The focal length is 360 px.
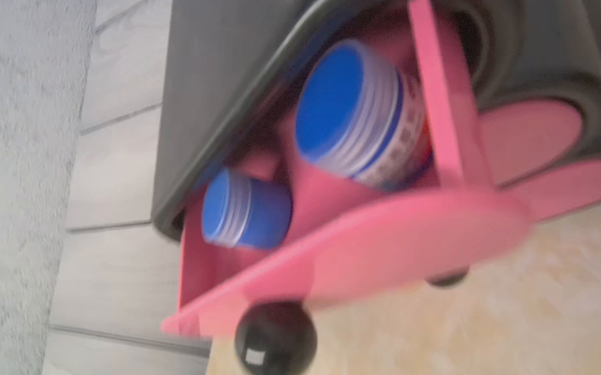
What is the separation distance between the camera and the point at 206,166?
153mm

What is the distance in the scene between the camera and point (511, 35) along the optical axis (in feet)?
0.336

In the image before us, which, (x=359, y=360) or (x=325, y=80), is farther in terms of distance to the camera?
(x=359, y=360)

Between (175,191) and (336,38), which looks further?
(175,191)

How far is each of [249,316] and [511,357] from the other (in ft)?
0.525

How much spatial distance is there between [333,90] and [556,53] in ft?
0.258

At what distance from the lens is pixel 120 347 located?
525 millimetres

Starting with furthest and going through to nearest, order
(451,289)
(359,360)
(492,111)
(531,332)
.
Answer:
(359,360) > (451,289) > (531,332) > (492,111)

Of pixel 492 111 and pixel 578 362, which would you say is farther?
pixel 578 362

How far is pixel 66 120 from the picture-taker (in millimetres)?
505

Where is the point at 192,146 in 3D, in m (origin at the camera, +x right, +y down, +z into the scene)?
(-0.046, -0.015, 0.158)

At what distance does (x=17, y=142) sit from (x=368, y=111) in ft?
1.767

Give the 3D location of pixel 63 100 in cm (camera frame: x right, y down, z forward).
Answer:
(-31.6, -10.5, 50.3)

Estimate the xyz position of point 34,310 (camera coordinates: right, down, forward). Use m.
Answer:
(-0.370, 0.160, 0.483)

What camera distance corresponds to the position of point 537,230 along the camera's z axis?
205 mm

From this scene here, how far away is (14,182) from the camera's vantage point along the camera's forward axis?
0.475m

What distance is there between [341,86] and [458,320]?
18.7 centimetres

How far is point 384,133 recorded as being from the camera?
0.102m

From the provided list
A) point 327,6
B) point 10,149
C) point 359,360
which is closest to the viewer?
point 327,6

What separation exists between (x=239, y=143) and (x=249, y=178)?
20mm

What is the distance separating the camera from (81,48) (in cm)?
51.2

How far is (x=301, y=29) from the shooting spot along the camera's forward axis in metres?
0.101
